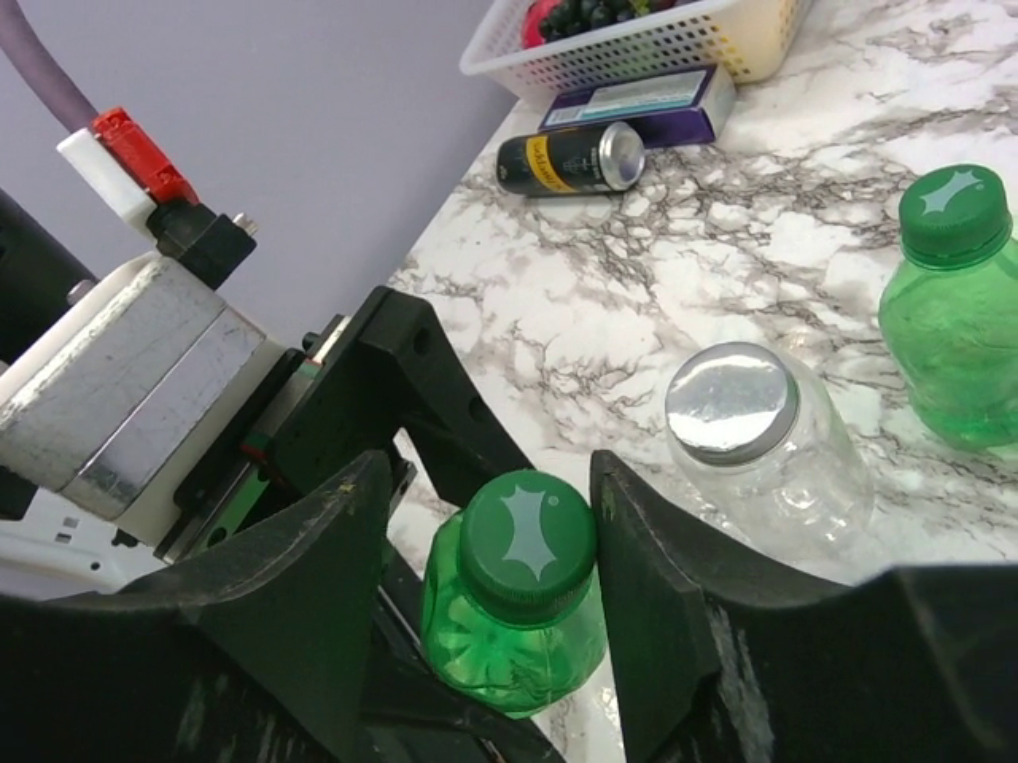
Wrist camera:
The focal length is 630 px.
Query: Numbering them 1 and 2 from the left in this photo, which gets number 1, the small cap at [734, 396] or the green bottle at [948, 302]?
Result: The small cap.
Query: If this photo were converted to a disparity image with closer points shown lighter, which would be darker, the small cap at [734, 396] or the green cap at [528, 533]?
Result: The small cap.
Query: Which side of the green bottle at [948, 302] would I tap, right or left as seen in the image, to move it closer to the small cap at [734, 396]?
Result: Right.
Query: Turn the image upside down: which of the green cap at [528, 533] or the small cap at [734, 396] would now appear higher?
Result: The green cap.
Query: Making a collage where they overlap and the real depth order is kept, which of the green bottle at [948, 302] or the green cap at [528, 533] goes behind?
Result: The green bottle.
